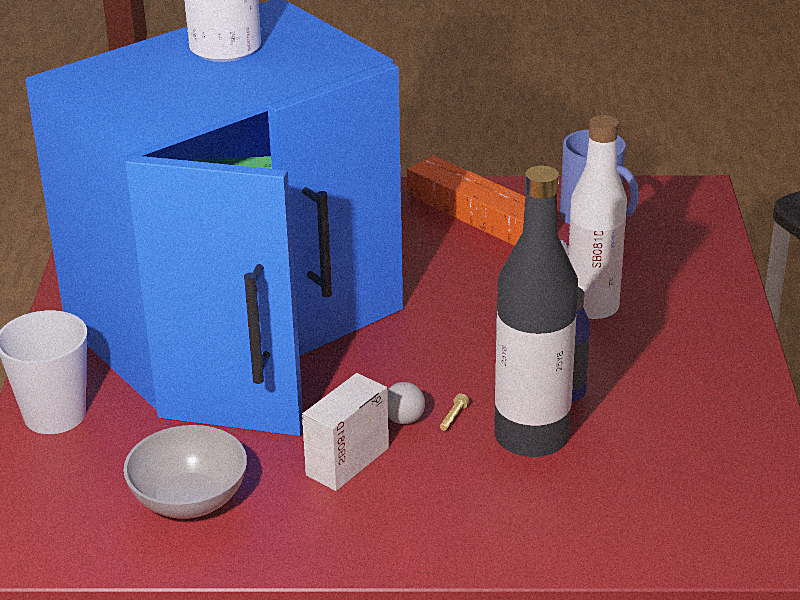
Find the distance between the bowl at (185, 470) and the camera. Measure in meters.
1.6
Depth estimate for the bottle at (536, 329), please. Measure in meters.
1.5
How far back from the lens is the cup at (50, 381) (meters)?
1.6
